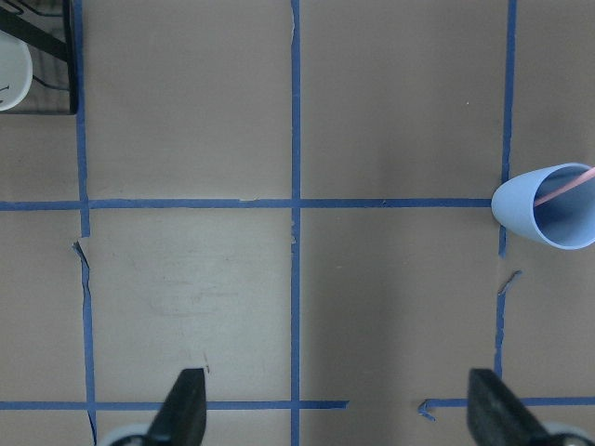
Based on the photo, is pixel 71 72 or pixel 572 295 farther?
pixel 572 295

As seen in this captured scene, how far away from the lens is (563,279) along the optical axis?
0.51m

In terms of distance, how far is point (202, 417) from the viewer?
123mm

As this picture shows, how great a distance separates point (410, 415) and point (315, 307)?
17.4cm

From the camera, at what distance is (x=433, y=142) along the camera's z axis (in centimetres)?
49.0

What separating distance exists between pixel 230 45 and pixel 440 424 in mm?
500

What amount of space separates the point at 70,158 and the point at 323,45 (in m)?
0.31

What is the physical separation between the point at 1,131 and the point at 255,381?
1.320 feet

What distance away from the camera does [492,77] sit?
0.48m

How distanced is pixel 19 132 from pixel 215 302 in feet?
0.95

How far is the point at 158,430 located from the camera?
0.10 meters

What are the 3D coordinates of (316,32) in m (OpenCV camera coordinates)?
(0.012, -0.208, 0.476)

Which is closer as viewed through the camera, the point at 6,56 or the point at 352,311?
the point at 6,56

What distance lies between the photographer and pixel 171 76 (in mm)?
478

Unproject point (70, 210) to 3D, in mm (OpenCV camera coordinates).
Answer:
(-266, -14, 492)

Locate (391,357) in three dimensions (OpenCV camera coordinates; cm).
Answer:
(10.2, 15.8, 51.2)

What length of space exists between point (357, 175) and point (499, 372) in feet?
0.94

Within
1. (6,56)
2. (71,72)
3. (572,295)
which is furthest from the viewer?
(572,295)

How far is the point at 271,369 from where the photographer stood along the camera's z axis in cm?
51.2

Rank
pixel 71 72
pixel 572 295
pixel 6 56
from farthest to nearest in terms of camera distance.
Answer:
pixel 572 295
pixel 71 72
pixel 6 56

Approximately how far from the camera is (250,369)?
0.51 metres

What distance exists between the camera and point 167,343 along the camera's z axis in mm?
508
